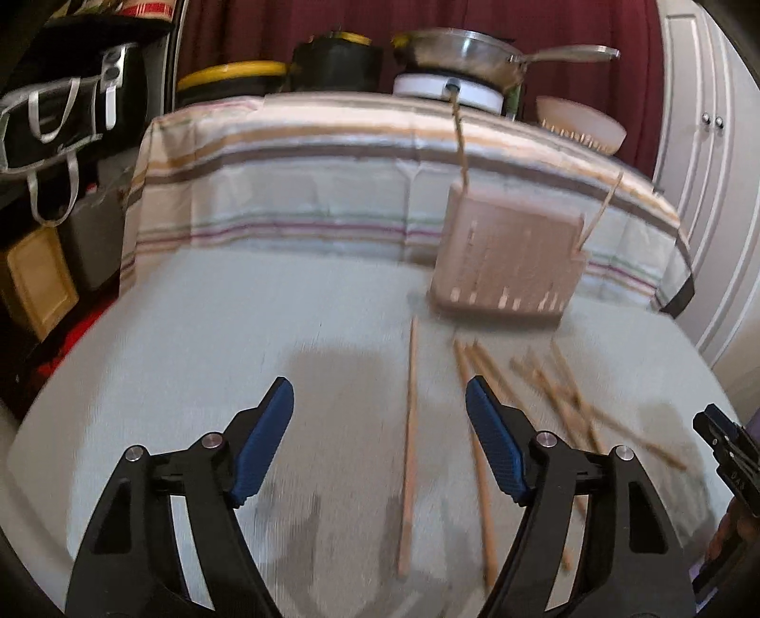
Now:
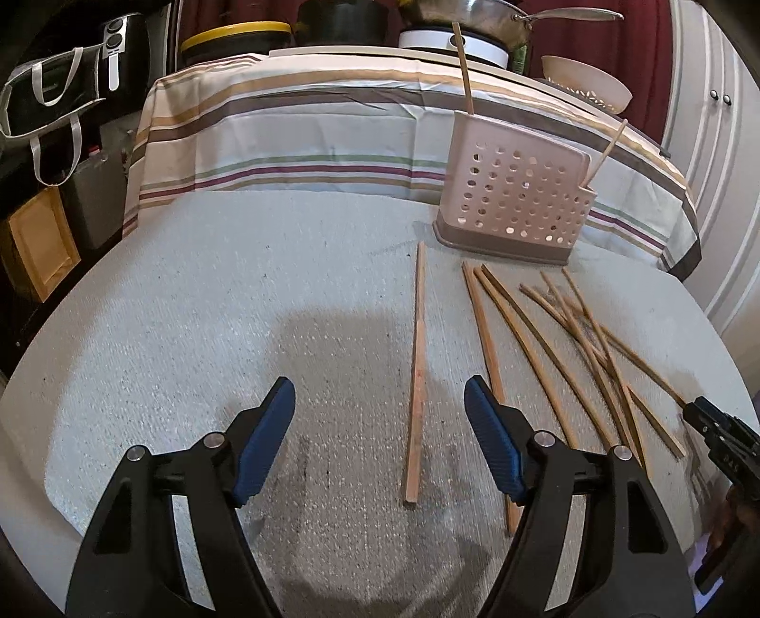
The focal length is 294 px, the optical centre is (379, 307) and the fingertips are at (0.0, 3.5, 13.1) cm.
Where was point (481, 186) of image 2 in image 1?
[474, 262]
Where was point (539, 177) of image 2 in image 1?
[532, 250]
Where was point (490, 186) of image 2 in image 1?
[483, 261]
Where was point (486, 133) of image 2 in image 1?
[480, 211]
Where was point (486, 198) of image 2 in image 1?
[479, 273]
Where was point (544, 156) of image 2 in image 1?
[538, 229]
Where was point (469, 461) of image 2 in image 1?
[456, 537]
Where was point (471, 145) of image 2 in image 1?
[465, 223]
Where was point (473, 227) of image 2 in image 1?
[466, 302]
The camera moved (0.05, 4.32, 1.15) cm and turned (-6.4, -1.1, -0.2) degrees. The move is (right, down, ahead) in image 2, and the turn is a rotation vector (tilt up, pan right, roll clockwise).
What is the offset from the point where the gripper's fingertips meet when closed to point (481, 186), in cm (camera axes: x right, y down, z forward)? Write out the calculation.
Match in image 1: (474, 262)
Lens distortion: too large to triangulate
Estimated depth ≈ 26.2 cm
Right of the camera ≈ 10.1 cm
Down from the camera ≈ -12.0 cm
Offset = (right, down, depth) − fingertips = (10.1, -12.0, 26.2) − (0.0, 3.5, 13.1) = (10.1, -15.5, 13.1) cm
Would closing now pinch that exact spot? no
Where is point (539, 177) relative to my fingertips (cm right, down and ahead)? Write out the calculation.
Match in image 1: (532, 250)
Lens distortion: too large to triangulate
Estimated depth ≈ 24.5 cm
Right of the camera ≈ 16.2 cm
Down from the camera ≈ -13.1 cm
Offset = (right, down, depth) − fingertips = (16.2, -13.1, 24.5) − (0.0, 3.5, 13.1) = (16.2, -16.6, 11.4) cm
Would closing now pinch that exact spot? no
